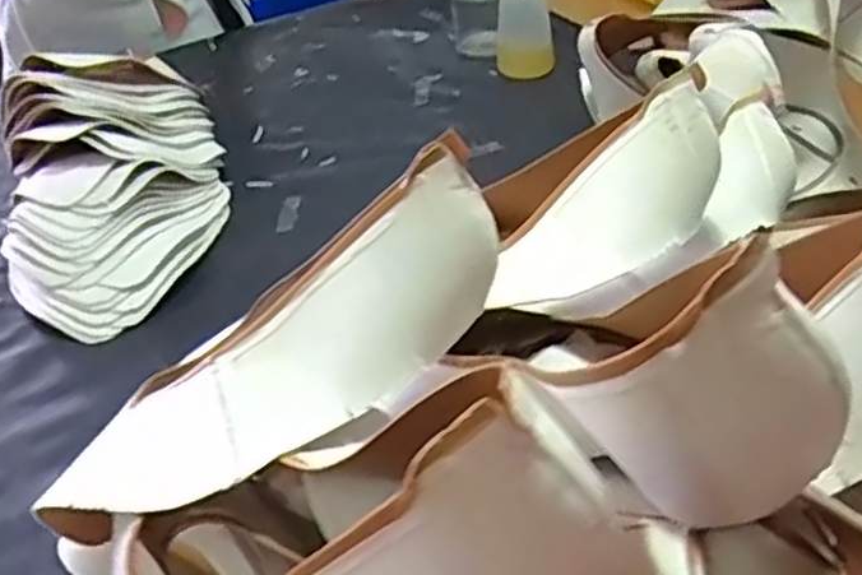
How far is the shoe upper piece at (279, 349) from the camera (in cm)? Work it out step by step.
Opposite edges: (77, 541), (486, 200)
Physical span ≈ 22.4 cm
Apparent span = sqrt((486 - 77)^2 + (541 - 200)^2) = 533 px
Focal length ≈ 890 px
Distance = focal length * physical span / apparent span = 890 * 22.4 / 533 = 37.4 cm
